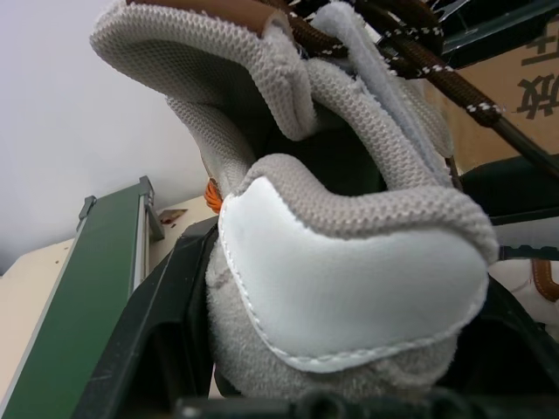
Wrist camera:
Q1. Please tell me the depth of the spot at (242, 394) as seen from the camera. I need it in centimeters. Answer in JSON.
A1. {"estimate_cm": 6.3}

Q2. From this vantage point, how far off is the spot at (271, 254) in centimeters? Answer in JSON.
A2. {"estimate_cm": 5.8}

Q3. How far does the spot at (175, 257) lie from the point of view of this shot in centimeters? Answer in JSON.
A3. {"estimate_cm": 7.3}

